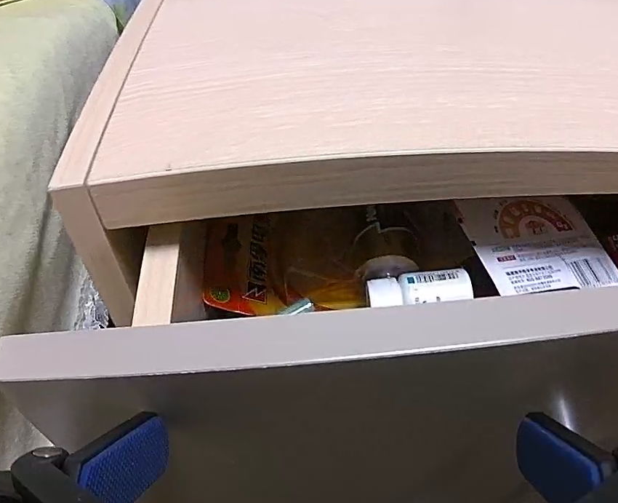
Q: Depth reading at the spot at (257,135)? Give it in meters. Digits only.
A: 0.208
Q: When you look at this photo, can you tell me which of the two, the spot at (366,177) or the spot at (392,262), is positioned farther away from the camera that took it?
A: spot at (392,262)
Q: Which is closest to the camera between the spot at (429,168) and the spot at (558,306)?
A: spot at (558,306)
Q: What distance is the spot at (320,390) from the camera at? Give it in meters. Digits only.
A: 0.129
